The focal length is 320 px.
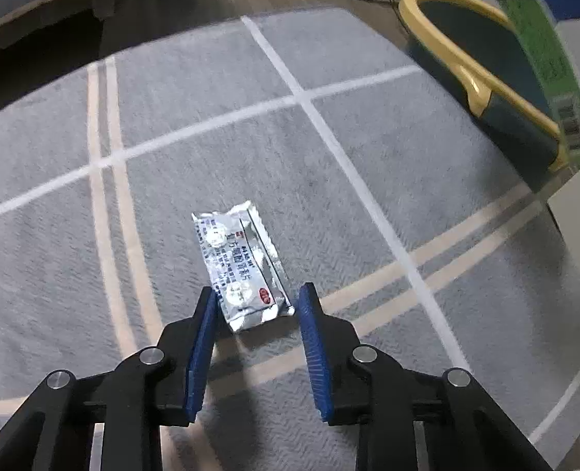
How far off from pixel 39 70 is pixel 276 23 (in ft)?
2.263

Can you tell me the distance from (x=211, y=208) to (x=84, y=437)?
0.377ft

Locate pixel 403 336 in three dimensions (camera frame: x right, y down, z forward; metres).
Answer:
(0.051, 0.045, 0.131)

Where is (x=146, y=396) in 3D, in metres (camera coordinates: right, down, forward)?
(-0.034, 0.040, 0.064)

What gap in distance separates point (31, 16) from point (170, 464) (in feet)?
2.353

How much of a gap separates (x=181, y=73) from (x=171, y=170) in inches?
3.28

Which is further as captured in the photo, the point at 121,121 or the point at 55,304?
the point at 121,121

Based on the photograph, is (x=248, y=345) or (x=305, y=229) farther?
(x=305, y=229)

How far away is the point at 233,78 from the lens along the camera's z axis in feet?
0.617

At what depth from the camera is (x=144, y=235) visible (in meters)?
0.140

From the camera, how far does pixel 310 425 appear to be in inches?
4.44

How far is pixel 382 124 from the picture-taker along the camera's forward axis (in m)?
0.180

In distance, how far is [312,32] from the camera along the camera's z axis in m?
0.219

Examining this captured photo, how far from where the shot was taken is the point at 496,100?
0.167m

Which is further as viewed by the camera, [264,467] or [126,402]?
[264,467]

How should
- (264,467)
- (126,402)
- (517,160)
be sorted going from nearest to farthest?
1. (126,402)
2. (264,467)
3. (517,160)

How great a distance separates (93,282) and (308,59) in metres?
0.197

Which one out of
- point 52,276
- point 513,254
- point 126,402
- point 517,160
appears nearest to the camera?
point 126,402

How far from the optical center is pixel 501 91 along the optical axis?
0.164m

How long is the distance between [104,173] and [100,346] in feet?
0.307

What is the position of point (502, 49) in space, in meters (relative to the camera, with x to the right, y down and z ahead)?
(0.290, -0.236, 0.296)

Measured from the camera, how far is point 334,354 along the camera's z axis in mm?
86

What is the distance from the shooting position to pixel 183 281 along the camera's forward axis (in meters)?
0.133
